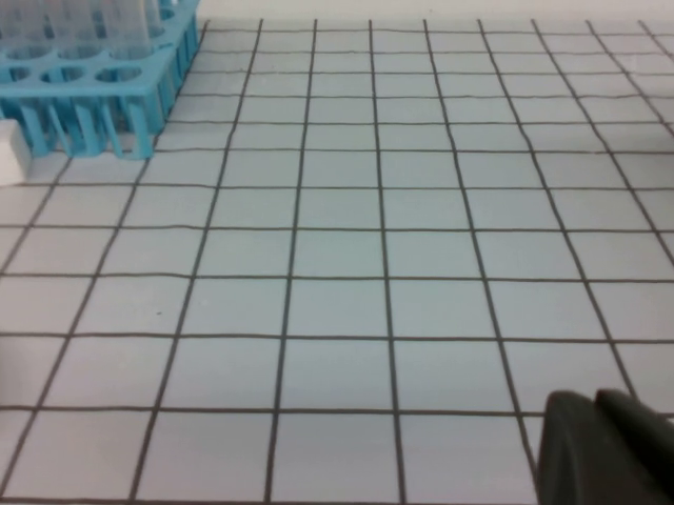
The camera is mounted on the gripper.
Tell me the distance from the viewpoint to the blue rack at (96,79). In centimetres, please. 36.4 cm
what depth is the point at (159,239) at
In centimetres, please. 33.6 cm
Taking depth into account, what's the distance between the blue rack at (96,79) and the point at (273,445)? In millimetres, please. 238 mm
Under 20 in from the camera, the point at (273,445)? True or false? true
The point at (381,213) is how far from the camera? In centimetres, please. 35.5 cm
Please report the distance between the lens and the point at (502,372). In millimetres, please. 271 mm
